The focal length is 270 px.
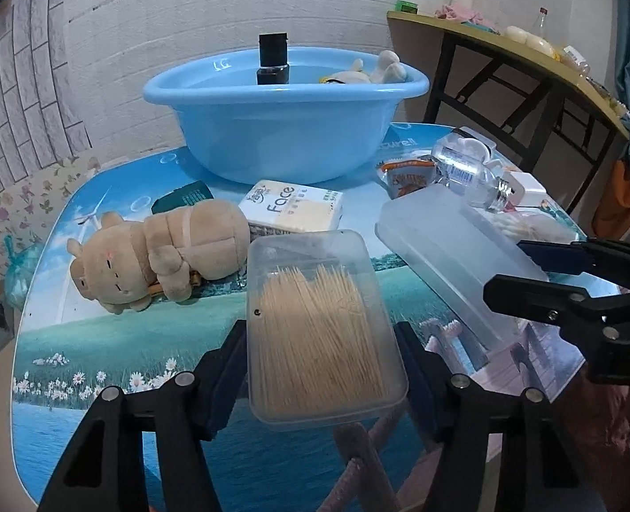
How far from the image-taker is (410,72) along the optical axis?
0.660ft

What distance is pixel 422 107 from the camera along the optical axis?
822 millimetres

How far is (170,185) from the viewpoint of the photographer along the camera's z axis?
223 millimetres

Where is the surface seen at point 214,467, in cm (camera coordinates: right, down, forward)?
(-4.5, 9.4, 8.8)

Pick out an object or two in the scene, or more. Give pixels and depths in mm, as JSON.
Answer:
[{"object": "blue basin", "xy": [284, 136], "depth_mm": 161}, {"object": "toothpick box", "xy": [319, 331], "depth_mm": 106}]

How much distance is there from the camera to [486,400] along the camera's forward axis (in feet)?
0.201

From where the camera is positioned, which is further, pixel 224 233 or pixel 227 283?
pixel 227 283

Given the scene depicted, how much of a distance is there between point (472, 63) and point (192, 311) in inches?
35.91

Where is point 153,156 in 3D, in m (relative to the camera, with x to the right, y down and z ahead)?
(-0.192, -0.117, 0.265)

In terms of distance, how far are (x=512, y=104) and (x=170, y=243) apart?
80.2 centimetres

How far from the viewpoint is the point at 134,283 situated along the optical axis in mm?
118

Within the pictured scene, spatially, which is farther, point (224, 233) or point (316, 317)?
point (224, 233)

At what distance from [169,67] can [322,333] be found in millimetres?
739

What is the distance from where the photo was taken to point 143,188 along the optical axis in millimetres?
223

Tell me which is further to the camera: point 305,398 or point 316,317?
point 316,317

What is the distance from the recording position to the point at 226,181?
0.736ft

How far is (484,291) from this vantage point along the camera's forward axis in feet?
0.364

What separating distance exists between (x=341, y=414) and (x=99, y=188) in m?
0.319
